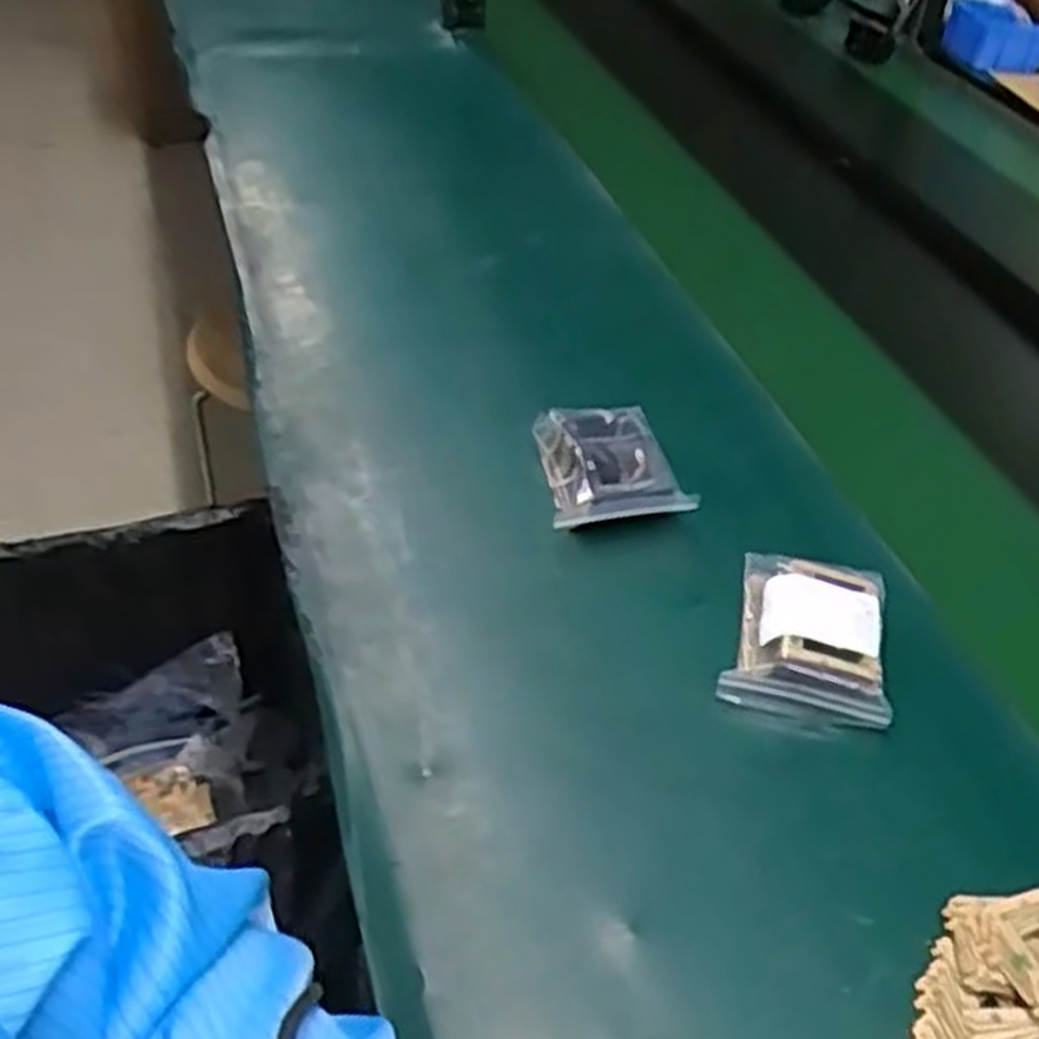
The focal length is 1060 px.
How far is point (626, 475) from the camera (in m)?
0.666
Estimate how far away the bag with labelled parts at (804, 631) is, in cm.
59.1
